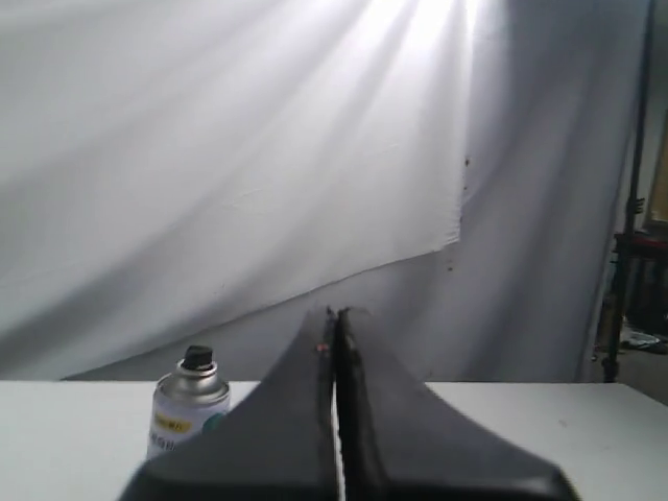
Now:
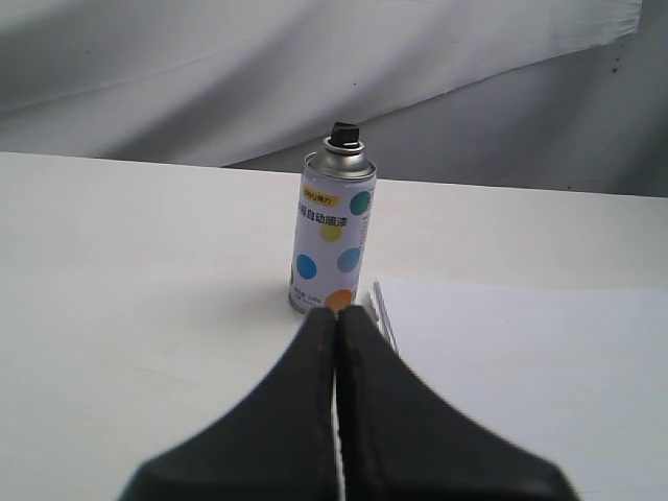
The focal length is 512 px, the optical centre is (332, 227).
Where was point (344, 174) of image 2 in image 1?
[197, 398]
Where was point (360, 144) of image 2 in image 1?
[213, 365]
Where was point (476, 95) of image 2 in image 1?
[337, 292]
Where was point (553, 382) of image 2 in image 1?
out of view
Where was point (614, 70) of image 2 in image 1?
[450, 269]
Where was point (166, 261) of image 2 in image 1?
out of view
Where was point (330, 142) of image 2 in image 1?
[183, 365]
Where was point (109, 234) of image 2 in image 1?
out of view
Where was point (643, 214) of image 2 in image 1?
[489, 403]
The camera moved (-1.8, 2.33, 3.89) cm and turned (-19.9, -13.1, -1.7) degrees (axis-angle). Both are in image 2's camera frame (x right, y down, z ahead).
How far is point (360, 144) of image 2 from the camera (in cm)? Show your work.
Same point in image 1: (213, 365)
Lens distortion: small
Corrected for the turn = (213, 365) rotated by (19.9, 13.1, 1.7) degrees = (334, 180)
Shift in y = 180 - 144 = 36 px
Pixels from centre = 180 - 227 = -47 px
Depth = (focal length * move down - pixels from centre * move ahead) / shift = (512 * 2.33 - (-47) * 3.89) / 36 = (1192.96 - (-182.83)) / 36 = 1375.79 / 36 = 38.2 cm
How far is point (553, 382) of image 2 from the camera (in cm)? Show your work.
Same point in image 1: out of view, so can't triangulate
Estimated depth: about 39.4 cm
